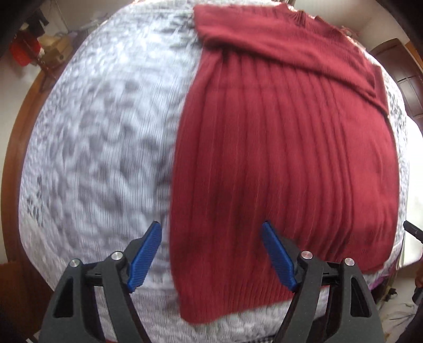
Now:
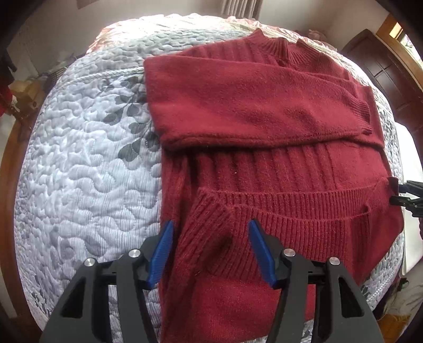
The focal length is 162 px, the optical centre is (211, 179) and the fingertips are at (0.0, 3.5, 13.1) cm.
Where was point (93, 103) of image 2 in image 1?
[150, 24]
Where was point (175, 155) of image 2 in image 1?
[214, 48]
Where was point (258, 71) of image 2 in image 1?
[279, 24]
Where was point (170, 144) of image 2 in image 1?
[211, 40]
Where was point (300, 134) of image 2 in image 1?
[306, 63]
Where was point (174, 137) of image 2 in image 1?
[215, 36]
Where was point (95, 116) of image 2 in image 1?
[152, 30]
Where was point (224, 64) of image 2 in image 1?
[253, 16]
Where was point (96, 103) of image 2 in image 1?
[153, 24]
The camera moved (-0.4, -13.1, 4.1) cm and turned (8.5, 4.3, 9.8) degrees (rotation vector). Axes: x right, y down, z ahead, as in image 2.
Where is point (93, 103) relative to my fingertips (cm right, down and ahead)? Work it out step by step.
In image 1: (150, 24)
Lens distortion: too large to triangulate
Estimated depth ≈ 17.5 cm
Right of the camera ≈ -17.6 cm
Down from the camera ≈ -11.4 cm
From the fingertips = (right, down, depth) − fingertips = (-17.6, -11.4, 17.5) − (0.0, 3.5, 13.1) = (-17.6, -14.9, 4.4) cm
Would the fingertips close on that exact spot? no
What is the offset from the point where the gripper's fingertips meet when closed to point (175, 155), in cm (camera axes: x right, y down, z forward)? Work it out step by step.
In image 1: (214, 48)
Lens distortion: too large to triangulate
Estimated depth ≈ 16.0 cm
Right of the camera = (x − centre x) × depth ÷ focal length = (175 − 211) × 16.0 ÷ 162 = -3.6 cm
Down from the camera = (y − centre y) × depth ÷ focal length = (155 − 179) × 16.0 ÷ 162 = -2.4 cm
From the fingertips = (right, down, depth) − fingertips = (-3.6, -2.4, 16.0) − (0.0, 3.5, 13.1) = (-3.6, -5.9, 2.9) cm
Would the fingertips close on that exact spot? no
